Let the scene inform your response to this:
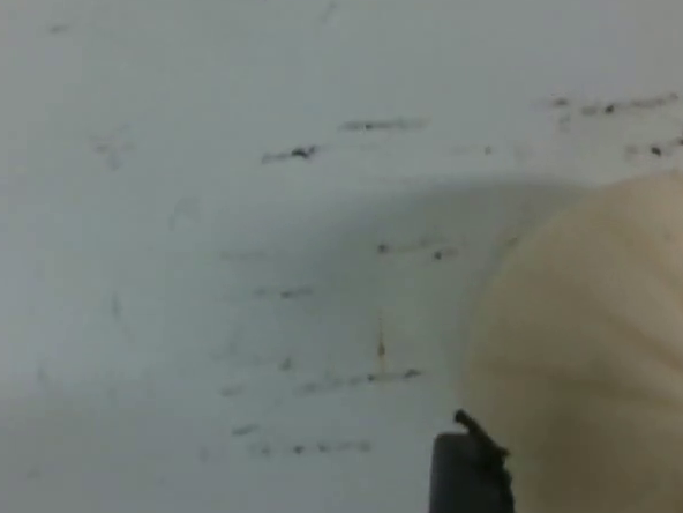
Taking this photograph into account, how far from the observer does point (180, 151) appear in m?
0.155

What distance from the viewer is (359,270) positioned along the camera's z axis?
15.6cm

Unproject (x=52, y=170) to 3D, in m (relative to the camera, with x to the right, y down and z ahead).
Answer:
(-0.043, -0.013, 0.155)

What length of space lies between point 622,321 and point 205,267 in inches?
2.45

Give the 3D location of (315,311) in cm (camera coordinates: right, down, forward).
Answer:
(-0.4, 0.8, 15.7)

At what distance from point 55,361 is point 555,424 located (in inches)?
2.95

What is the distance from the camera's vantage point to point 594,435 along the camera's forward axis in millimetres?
124

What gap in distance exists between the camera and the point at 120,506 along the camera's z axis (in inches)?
6.23

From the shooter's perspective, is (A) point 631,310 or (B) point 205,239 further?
(B) point 205,239

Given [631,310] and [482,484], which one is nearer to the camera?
[482,484]

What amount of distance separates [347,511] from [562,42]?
3.05 inches

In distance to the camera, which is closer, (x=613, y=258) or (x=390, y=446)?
(x=613, y=258)

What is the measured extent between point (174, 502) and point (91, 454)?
0.048 ft

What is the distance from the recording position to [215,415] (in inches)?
6.20

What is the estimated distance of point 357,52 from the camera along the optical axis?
0.154m

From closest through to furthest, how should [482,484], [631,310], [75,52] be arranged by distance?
[482,484] < [631,310] < [75,52]

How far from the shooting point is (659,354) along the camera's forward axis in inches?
4.84

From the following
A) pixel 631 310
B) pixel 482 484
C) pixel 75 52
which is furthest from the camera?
pixel 75 52

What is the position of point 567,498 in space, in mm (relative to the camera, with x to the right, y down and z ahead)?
(27, 30, 128)

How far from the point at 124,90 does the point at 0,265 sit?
0.032 meters

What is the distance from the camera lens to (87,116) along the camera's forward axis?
15.4cm

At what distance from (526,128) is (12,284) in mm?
80

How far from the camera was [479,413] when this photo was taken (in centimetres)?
14.2
